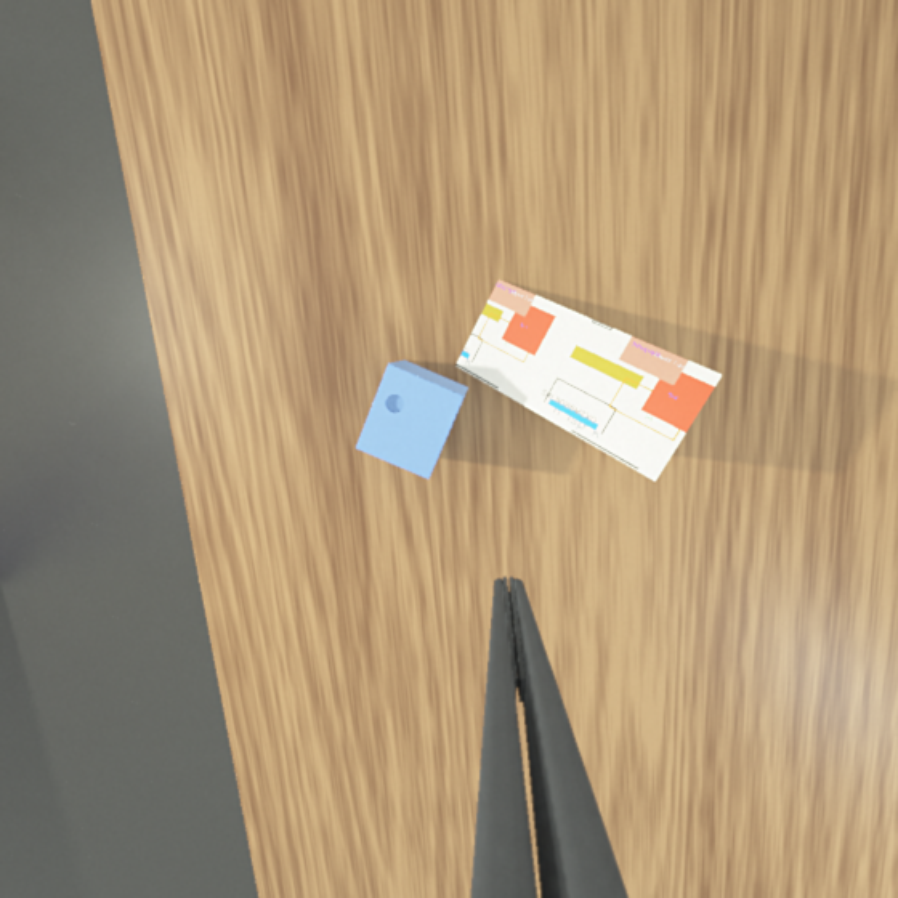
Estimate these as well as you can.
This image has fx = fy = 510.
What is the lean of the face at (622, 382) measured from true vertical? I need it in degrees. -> around 56 deg
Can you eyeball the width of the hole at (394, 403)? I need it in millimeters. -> around 13 millimetres
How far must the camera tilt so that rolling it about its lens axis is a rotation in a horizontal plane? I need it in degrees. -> around 13 deg
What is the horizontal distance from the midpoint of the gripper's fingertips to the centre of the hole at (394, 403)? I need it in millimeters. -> around 74 millimetres
